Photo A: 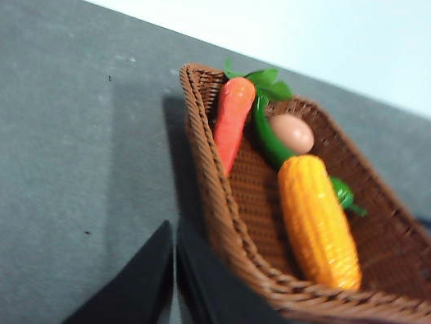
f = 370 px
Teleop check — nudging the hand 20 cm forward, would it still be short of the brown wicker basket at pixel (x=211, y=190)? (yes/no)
no

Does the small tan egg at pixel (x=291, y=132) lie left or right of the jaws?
right

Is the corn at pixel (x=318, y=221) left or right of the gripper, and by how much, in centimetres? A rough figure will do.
right by 11 cm

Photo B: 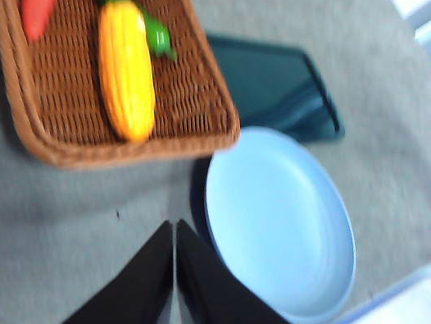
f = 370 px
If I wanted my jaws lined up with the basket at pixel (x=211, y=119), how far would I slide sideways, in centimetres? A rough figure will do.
right by 3 cm

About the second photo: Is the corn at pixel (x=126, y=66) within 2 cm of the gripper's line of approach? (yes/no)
no

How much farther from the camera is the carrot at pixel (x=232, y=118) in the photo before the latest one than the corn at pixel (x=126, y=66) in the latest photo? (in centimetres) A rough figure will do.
7 cm

